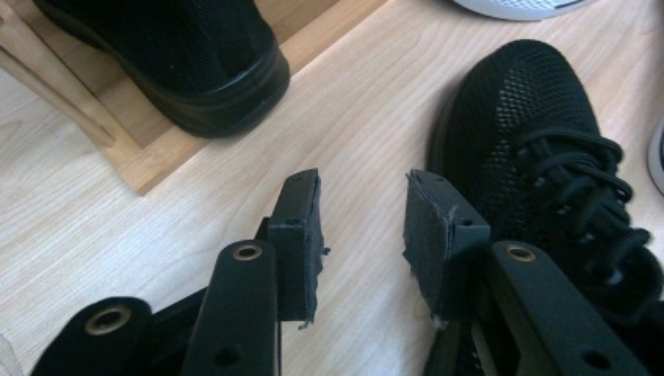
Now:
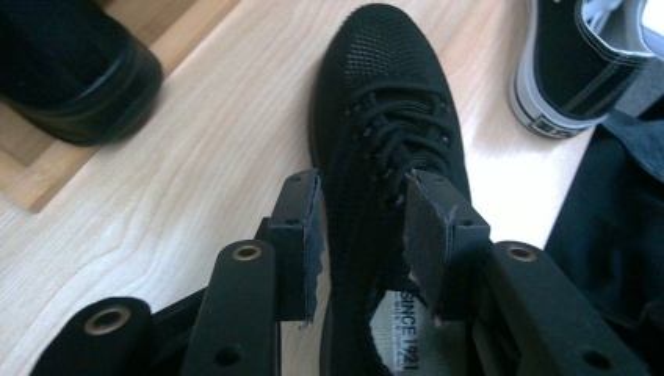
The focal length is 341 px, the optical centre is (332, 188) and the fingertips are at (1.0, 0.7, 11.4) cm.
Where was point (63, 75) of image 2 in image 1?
[215, 65]
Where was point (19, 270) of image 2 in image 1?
[117, 251]
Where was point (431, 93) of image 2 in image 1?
[606, 148]
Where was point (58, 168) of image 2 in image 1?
[171, 155]
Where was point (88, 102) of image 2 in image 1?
[226, 95]
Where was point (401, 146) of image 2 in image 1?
[577, 203]
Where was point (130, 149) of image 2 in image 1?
[241, 147]
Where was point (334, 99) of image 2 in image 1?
[479, 135]
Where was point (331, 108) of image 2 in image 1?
[474, 145]
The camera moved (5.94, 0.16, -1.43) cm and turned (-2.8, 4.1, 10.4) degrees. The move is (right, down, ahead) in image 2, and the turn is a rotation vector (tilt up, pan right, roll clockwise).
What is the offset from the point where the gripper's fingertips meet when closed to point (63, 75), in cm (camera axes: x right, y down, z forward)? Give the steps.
Match in image 1: (215, 65)
Lens distortion: small
With the camera's turn undone = (215, 65) rotated by (2.8, -4.1, -10.4) degrees = (162, 69)
Shift in x = 162 - 63 = 99 px
Pixels from centre = 162 - 332 = -170 px
Depth = (focal length * move right - pixels from centre * move ahead) / shift = (341 * 5.94 - (-170) * (-1.43)) / 99 = (2025.54 - 243.1) / 99 = 1782.44 / 99 = 18.0 cm
Right of the camera = (x - centre x) * depth / focal length = (63 - 332) * 18.0 / 341 = -14.2 cm
Down from the camera = (y - centre y) * depth / focal length = (75 - 188) * 18.0 / 341 = -6.0 cm
Offset = (right, down, depth) - fingertips = (-14.2, -6.0, 18.0) - (1.0, 0.7, 11.4) = (-15.2, -6.7, 6.6) cm
Between the fingers? no
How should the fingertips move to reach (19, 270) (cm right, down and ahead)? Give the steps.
Match in image 1: (117, 251)
Lens distortion: small
With the camera's turn undone = (117, 251) rotated by (2.8, -4.1, -10.4) degrees = (98, 278)
Shift in x = 98 - 19 = 79 px
Pixels from centre = 98 - 332 = -234 px
Depth = (focal length * move right - pixels from centre * move ahead) / shift = (341 * 5.94 - (-234) * (-1.43)) / 79 = (2025.54 - 334.62) / 79 = 1690.92 / 79 = 21.4 cm
Right of the camera ≈ -19.8 cm
Down from the camera ≈ 5.2 cm
Offset = (right, down, depth) - fingertips = (-19.8, 5.2, 21.4) - (1.0, 0.7, 11.4) = (-20.8, 4.5, 10.0) cm
Between the fingers? no
